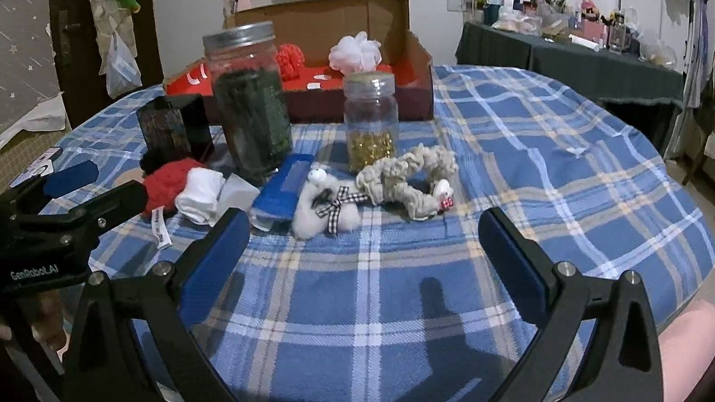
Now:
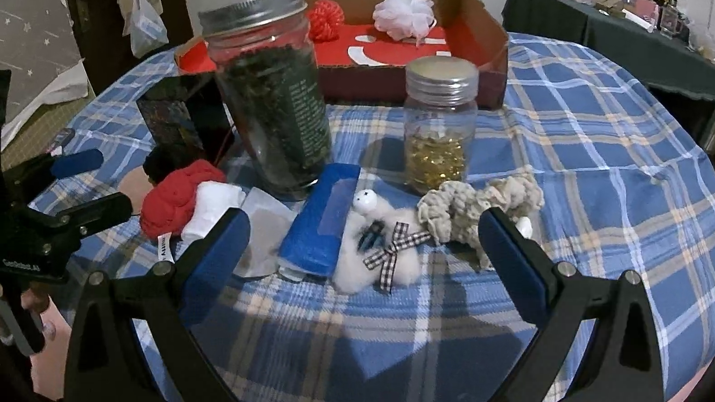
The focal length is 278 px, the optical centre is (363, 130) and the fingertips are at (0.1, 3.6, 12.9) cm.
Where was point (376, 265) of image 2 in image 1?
[325, 214]
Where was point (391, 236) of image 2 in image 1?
[336, 196]
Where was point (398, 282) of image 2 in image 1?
[343, 228]
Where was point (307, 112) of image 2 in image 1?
[274, 109]
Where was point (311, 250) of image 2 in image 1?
[274, 201]
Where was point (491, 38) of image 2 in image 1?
[421, 64]
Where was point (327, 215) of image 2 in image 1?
[287, 181]
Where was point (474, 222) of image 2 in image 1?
[398, 180]
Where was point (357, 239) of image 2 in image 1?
[311, 201]
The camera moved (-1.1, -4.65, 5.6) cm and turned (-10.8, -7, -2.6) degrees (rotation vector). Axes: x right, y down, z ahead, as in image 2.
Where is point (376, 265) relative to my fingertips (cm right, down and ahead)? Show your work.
Same point in image 1: (325, 214)
Lens distortion: too large to triangulate
Depth ≈ 12.6 cm
Right of the camera ≈ 0.7 cm
Down from the camera ≈ 6.7 cm
Offset = (right, down, depth) - fingertips = (0.7, 6.7, 12.6) - (0.1, 3.6, 12.9) = (0.6, 3.1, -0.3) cm
Between the fingers? no
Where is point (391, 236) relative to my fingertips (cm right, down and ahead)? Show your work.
Same point in image 1: (336, 196)
Lens distortion: small
Without the rotation = (336, 196) rotated by (10.8, 7, 2.6) degrees = (369, 142)
Shift in y = 142 - 236 = -94 px
Pixels from centre = 142 - 130 = 12 px
Depth = (focal length * move down - pixels from centre * move ahead) / shift = (278 * (-4.65) - 12 * 5.6) / (-94) = (-1292.7 - 67.2) / (-94) = -1359.9 / (-94) = 14.5 cm
Right of the camera ≈ 1.6 cm
Down from the camera ≈ 5.8 cm
Offset = (right, down, depth) - fingertips = (1.6, 5.8, 14.5) - (0.1, 3.6, 12.9) = (1.5, 2.2, 1.6) cm
Between the fingers? no
